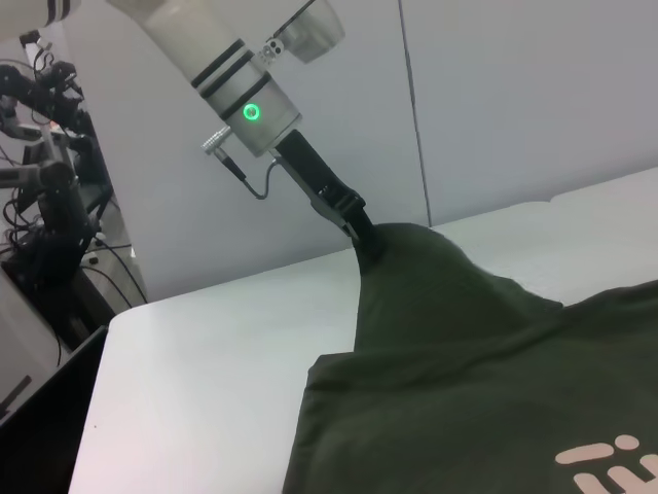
From this vantage point, how far off is point <60, 407> (cm)?

~65.1 cm

From this vantage point, how far off is point <214, 161> (cm)?

~78.8 cm

From this vantage point, how far off is point <412, 275> (cm)?

~60.0 cm

From this vantage point, how far off is point <24, 245> (cm)?

~156.7 cm

